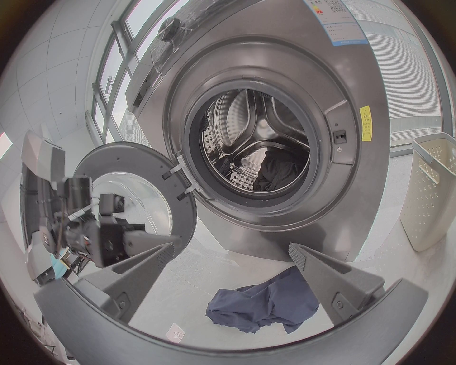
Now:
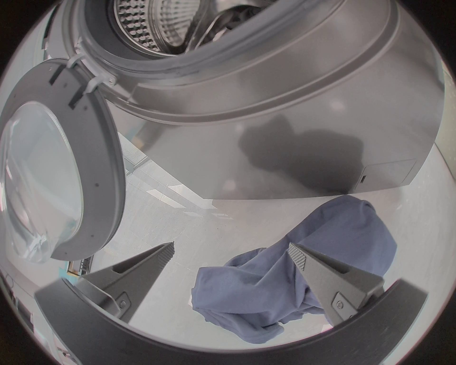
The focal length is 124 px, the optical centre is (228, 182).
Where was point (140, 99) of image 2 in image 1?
[213, 204]
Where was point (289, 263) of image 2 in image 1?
[267, 292]
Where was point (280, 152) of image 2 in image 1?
[270, 241]
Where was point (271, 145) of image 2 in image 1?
[266, 239]
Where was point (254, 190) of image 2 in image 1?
[256, 252]
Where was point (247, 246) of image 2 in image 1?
[247, 283]
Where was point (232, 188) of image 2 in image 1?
[244, 247]
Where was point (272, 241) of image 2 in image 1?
[262, 281]
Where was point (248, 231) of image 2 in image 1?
[249, 274]
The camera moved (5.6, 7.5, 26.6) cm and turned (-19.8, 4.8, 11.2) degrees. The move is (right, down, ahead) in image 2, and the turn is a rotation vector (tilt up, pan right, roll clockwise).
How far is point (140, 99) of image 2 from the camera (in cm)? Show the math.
In image 1: (213, 204)
Lens distortion: too large to triangulate
Estimated depth ≈ 14.9 cm
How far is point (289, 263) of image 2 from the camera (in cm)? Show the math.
In image 1: (267, 292)
Lens distortion: too large to triangulate
Estimated depth ≈ 17.2 cm
